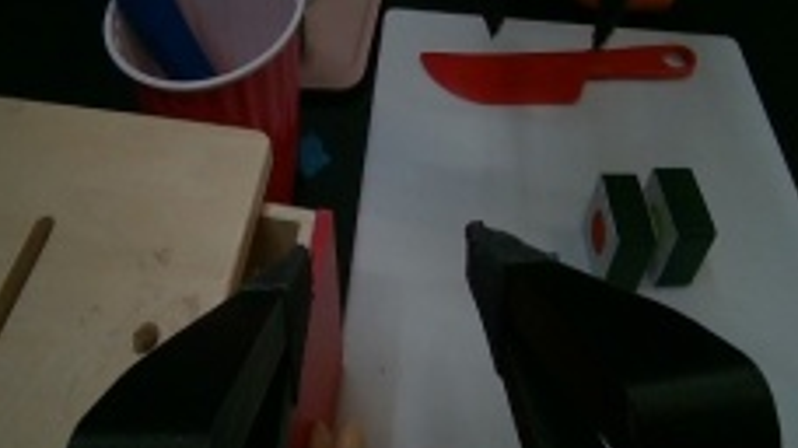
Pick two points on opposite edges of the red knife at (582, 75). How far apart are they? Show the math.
True size ≈ 17.6 cm
Edge pixels: (439, 80), (691, 72)
Size in pixels = √((691 − 439)² + (80 − 72)²) = 252 px
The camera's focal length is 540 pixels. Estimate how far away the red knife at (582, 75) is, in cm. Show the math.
Depth = focal length × true size ÷ size in pixels = 540 × 17.6 ÷ 252 = 37.7 cm
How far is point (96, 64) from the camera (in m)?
0.406
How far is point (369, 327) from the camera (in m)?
0.281
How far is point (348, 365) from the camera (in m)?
0.270
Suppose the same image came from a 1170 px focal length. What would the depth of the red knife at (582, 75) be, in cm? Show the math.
Depth = focal length × true size ÷ size in pixels = 1170 × 17.6 ÷ 252 = 81.7 cm
